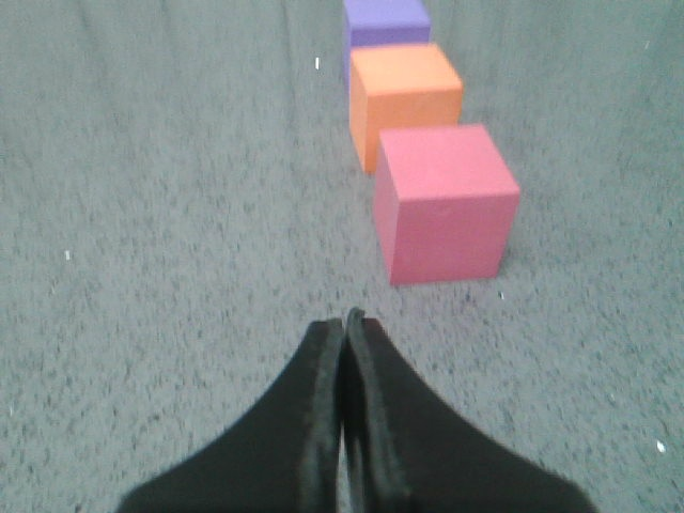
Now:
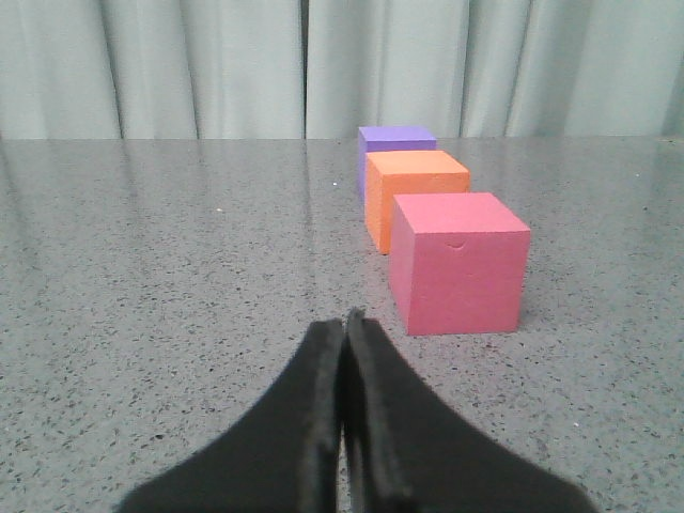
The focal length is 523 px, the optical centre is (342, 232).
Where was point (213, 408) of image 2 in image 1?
[204, 382]
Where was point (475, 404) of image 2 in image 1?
[450, 371]
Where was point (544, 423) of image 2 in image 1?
[513, 392]
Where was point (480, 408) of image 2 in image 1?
[455, 376]
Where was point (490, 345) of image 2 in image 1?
[469, 298]
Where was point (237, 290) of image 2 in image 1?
[219, 227]
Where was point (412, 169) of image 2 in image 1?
[401, 84]
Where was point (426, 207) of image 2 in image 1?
[414, 158]
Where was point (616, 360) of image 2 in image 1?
[588, 314]
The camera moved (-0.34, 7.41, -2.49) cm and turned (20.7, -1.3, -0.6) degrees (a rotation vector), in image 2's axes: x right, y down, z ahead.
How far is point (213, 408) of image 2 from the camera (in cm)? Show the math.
Same point in image 1: (204, 382)
Lens distortion: small
With the camera's turn undone = (204, 382) rotated by (-20.7, 1.3, 0.6) degrees = (188, 618)
Shift in y = 618 - 408 = 210 px
Pixels from centre = 618 - 232 = 386 px
Depth = (focal length * move down - pixels from centre * move ahead) / shift = (523 * 7.41 - 386 * (-2.49)) / 210 = (3875.43 - (-961.14)) / 210 = 4836.57 / 210 = 23.0 cm
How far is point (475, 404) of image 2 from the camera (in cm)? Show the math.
Same point in image 1: (450, 371)
Lens distortion: small
With the camera's turn undone = (450, 371) rotated by (-20.7, 1.3, 0.6) degrees = (481, 609)
Shift in y = 609 - 404 = 205 px
Pixels from centre = 609 - 232 = 377 px
Depth = (focal length * move down - pixels from centre * move ahead) / shift = (523 * 7.41 - 377 * (-2.49)) / 205 = (3875.43 - (-938.73)) / 205 = 4814.16 / 205 = 23.5 cm
